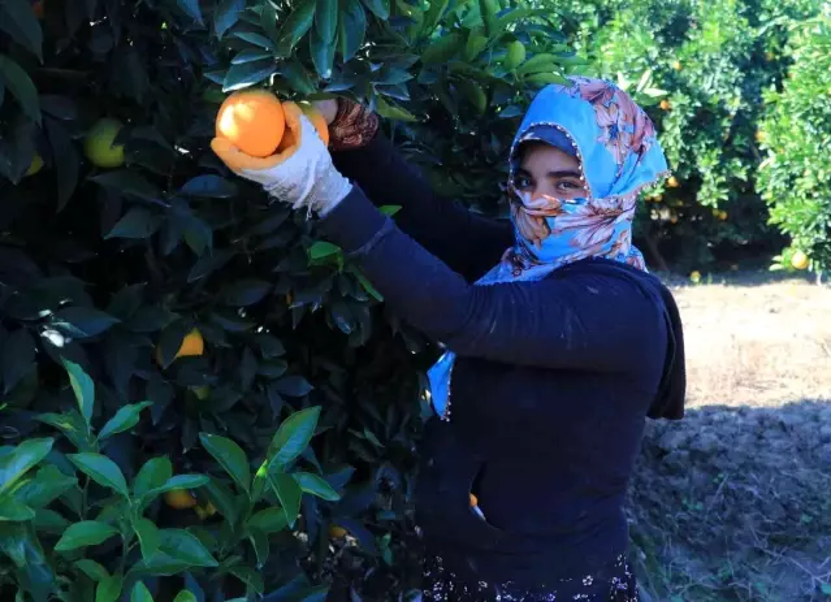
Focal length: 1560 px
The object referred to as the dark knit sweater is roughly 0.7 m long.
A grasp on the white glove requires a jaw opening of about 0.1 m.
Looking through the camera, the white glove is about 1.9 m away.
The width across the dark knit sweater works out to 0.4 m.
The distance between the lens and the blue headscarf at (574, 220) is 2.4 m.
